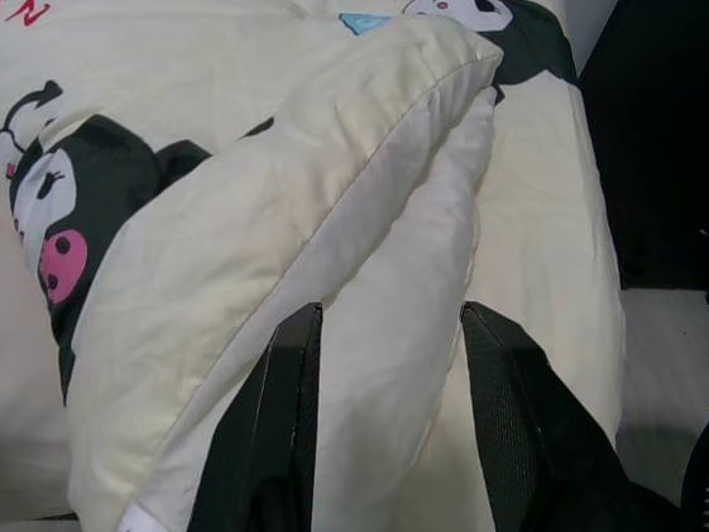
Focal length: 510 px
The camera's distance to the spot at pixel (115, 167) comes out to 0.267 metres.
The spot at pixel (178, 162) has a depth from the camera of 0.269 metres.
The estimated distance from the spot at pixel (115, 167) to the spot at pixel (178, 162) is 0.033 metres.
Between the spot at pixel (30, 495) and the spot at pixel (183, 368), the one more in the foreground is the spot at pixel (183, 368).
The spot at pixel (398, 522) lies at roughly 0.227 metres from the camera.
